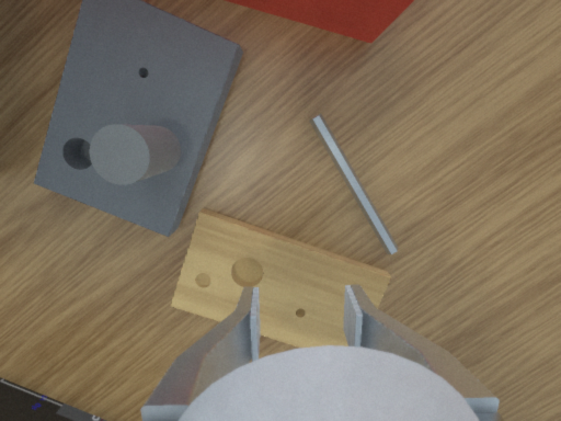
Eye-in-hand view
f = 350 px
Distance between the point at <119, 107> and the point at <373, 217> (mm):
130
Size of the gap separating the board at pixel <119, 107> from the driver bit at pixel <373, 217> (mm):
42
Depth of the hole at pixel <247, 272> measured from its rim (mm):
7
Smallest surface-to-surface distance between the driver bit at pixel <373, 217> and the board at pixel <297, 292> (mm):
10
